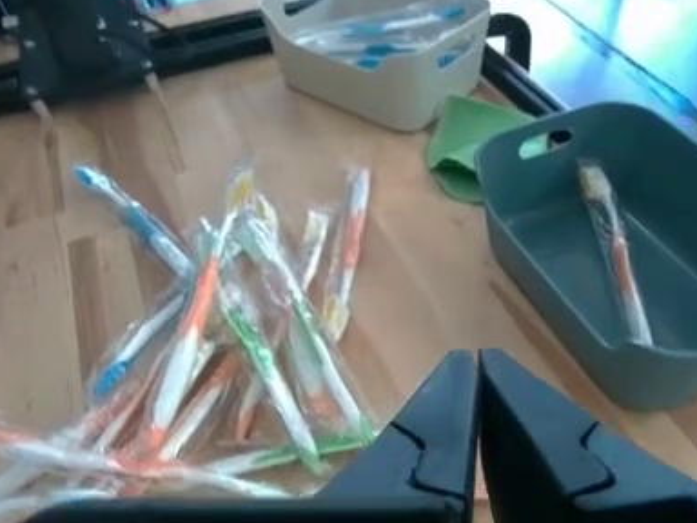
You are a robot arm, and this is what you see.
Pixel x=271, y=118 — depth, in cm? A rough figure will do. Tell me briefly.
The z-distance from the camera to pixel x=271, y=118 is 58 cm.

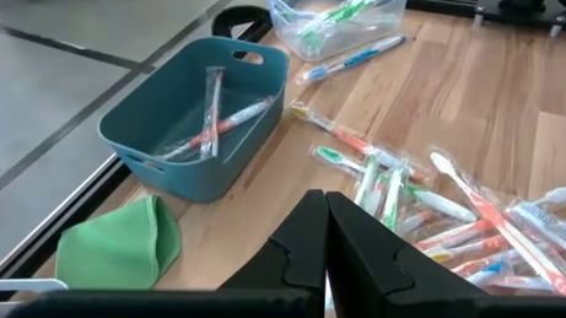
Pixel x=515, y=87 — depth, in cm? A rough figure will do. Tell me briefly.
The z-distance from the camera to pixel x=515, y=87 is 50 cm.

